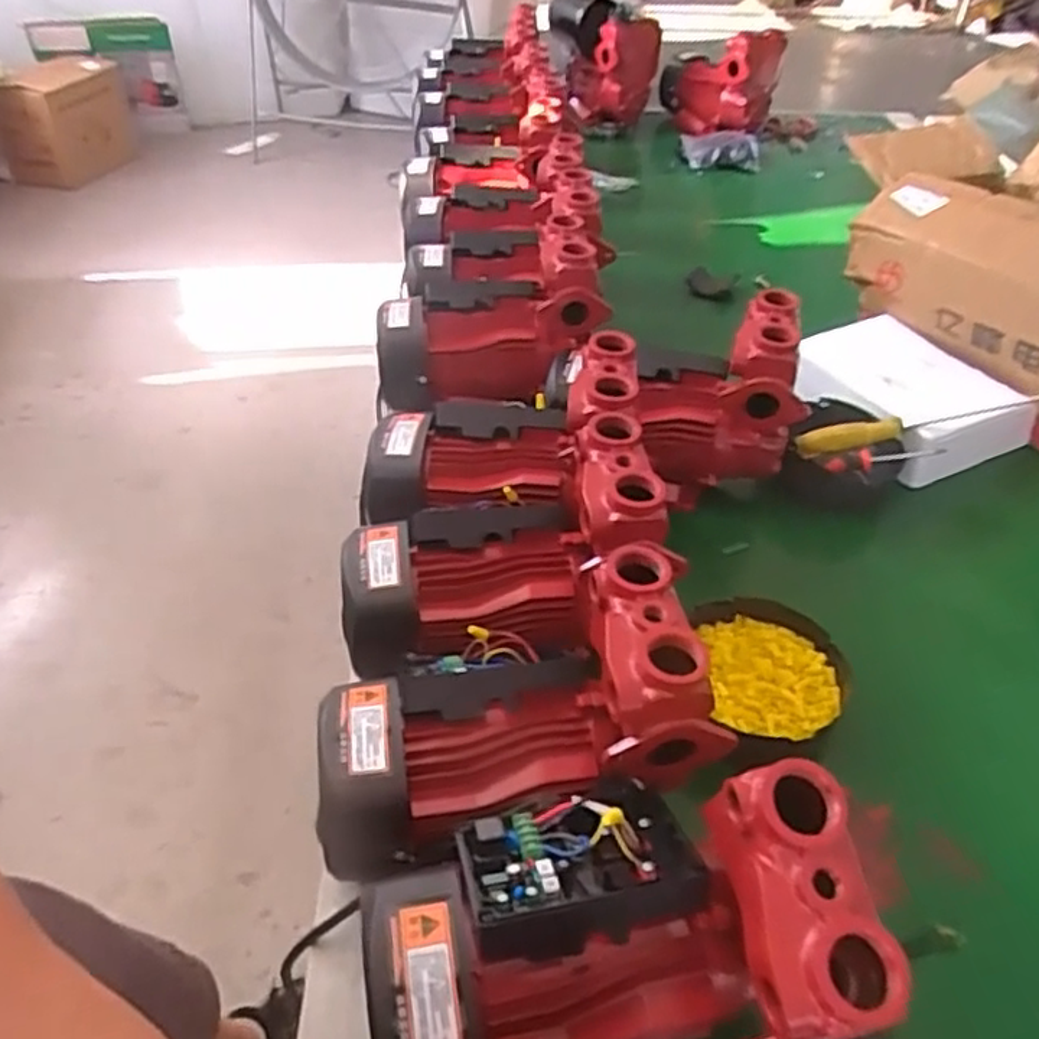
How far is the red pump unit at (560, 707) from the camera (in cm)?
55.9
